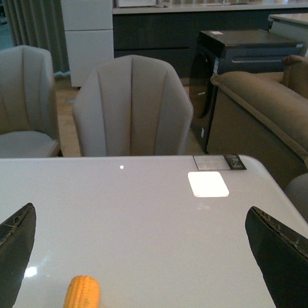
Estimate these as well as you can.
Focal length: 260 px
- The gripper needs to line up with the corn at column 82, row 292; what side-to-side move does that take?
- Left by 62mm.
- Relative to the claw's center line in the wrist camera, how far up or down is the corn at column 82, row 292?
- Down by 286mm.
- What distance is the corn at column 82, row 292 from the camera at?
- About 369mm.
